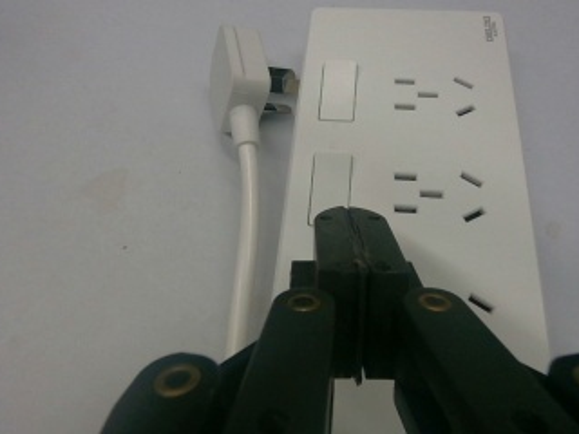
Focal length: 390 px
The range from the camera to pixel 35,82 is 20.8 cm.
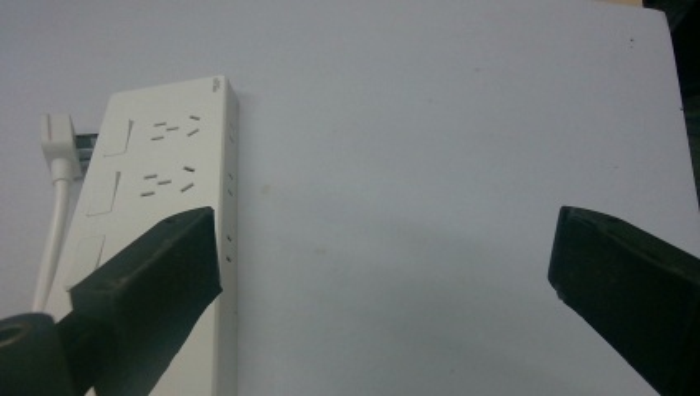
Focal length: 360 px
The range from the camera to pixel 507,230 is 20.6 cm.
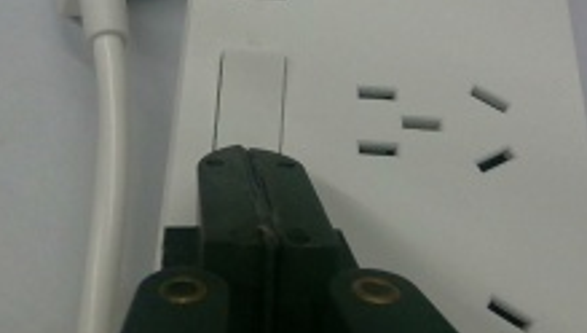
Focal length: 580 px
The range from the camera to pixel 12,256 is 13.0 cm.
